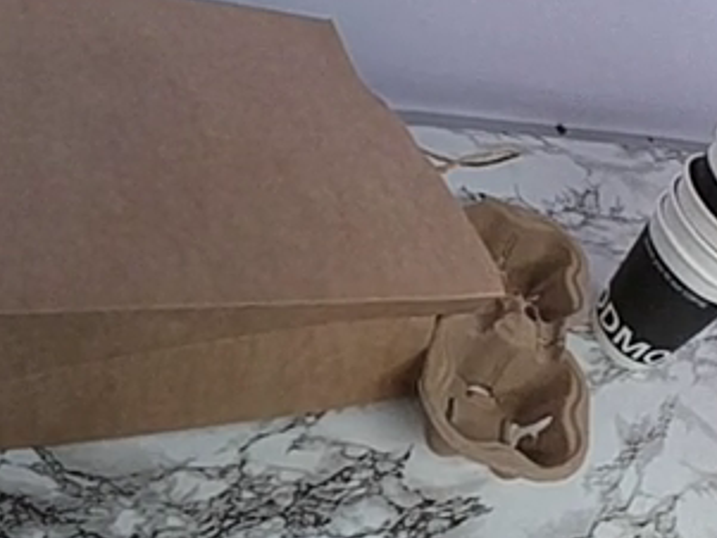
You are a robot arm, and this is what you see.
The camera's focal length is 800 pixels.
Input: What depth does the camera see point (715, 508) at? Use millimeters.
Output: 500 millimeters
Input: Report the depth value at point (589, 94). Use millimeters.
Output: 737 millimeters
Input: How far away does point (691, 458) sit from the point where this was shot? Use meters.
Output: 0.523 meters
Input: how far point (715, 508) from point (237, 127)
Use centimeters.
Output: 39.9 centimeters
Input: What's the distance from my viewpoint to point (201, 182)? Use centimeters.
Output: 35.5 centimeters
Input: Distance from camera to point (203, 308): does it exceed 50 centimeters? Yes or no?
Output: No
